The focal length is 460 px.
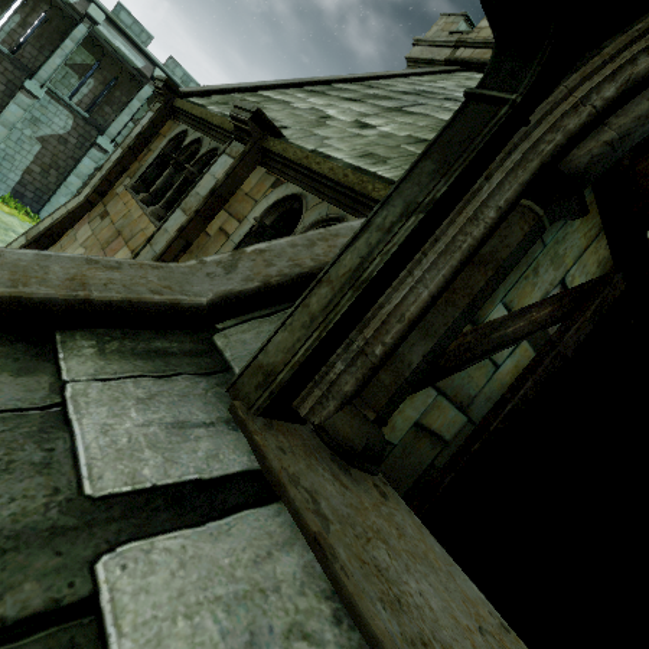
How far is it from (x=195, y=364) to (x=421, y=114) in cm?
752

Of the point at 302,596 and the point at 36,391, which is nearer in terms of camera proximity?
the point at 302,596

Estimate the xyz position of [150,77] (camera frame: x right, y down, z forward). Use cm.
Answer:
(-894, -1279, 2290)

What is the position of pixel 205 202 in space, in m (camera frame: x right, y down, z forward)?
(-1.78, -1.84, 6.78)

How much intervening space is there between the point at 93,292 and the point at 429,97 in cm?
965

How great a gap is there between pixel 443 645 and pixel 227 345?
1659 mm

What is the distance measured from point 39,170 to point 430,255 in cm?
2643

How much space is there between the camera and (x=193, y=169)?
8.56 m

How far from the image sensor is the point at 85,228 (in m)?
10.0

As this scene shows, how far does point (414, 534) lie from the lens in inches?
77.8

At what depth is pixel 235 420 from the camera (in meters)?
2.08

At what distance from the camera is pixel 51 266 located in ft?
7.96

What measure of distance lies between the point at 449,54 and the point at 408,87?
15.8 ft

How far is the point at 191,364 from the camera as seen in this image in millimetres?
2379

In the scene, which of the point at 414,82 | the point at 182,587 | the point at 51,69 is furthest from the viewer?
the point at 51,69

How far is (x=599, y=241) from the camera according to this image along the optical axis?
10.1ft

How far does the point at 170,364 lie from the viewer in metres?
2.33

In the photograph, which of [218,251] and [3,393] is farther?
[218,251]

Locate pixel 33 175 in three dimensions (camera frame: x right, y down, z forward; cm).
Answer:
(-1456, -756, 2265)

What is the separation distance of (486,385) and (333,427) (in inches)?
64.3

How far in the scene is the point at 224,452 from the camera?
6.18ft

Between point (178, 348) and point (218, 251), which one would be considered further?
point (218, 251)

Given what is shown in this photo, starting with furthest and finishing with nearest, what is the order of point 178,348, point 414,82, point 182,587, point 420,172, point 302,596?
point 414,82 → point 178,348 → point 420,172 → point 302,596 → point 182,587
